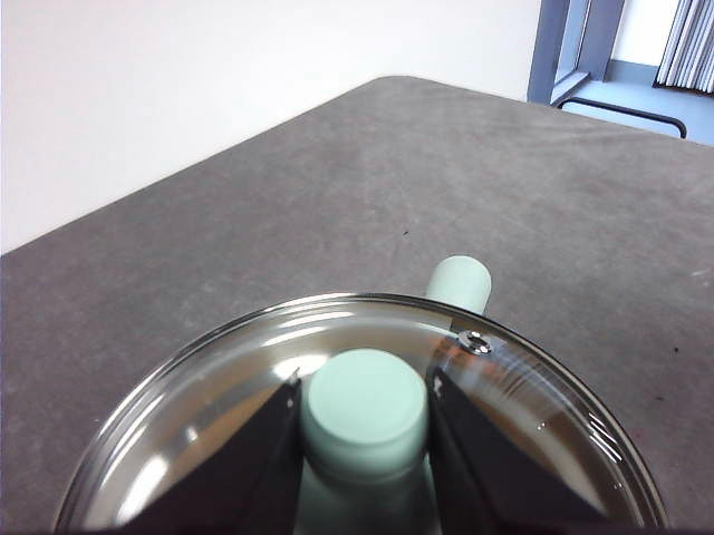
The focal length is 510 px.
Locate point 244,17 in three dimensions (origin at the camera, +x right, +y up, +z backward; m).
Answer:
(-0.141, 0.294, -0.597)

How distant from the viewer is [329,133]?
68.1 centimetres

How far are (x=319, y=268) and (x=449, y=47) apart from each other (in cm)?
69.4

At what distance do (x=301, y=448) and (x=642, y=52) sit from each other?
10.835 feet

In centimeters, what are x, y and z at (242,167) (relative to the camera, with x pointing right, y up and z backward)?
(-14.7, 12.1, -60.9)

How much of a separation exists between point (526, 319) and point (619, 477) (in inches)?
10.64

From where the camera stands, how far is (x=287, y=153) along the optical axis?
636 mm

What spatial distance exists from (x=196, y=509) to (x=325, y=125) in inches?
26.46

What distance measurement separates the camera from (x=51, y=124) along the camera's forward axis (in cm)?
47.8

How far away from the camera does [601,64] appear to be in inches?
114.53

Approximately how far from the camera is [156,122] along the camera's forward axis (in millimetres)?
562

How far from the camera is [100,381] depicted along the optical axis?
0.364 m

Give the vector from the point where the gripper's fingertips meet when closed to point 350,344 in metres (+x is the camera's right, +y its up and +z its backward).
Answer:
(-0.005, -0.001, -0.048)

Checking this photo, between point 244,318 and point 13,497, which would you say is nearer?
point 244,318

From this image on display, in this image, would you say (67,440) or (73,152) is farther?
(73,152)

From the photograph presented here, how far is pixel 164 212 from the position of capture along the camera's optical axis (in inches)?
21.08

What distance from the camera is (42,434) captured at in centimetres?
33.2

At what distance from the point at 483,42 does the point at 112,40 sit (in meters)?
0.804

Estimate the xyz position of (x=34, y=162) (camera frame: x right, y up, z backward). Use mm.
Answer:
(-312, 100, -479)

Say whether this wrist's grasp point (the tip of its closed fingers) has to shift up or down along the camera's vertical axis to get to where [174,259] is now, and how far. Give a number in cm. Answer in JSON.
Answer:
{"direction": "up", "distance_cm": 3.5}

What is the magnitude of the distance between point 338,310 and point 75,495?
0.096 meters

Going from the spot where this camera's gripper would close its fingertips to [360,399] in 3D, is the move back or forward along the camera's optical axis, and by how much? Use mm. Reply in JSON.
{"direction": "back", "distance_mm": 22}

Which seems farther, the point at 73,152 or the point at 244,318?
the point at 73,152

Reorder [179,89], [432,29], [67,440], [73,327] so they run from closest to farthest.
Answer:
[67,440]
[73,327]
[179,89]
[432,29]

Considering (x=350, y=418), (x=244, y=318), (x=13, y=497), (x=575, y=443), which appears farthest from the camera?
(x=13, y=497)

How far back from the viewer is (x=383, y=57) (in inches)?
32.57

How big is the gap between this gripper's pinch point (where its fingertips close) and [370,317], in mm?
54
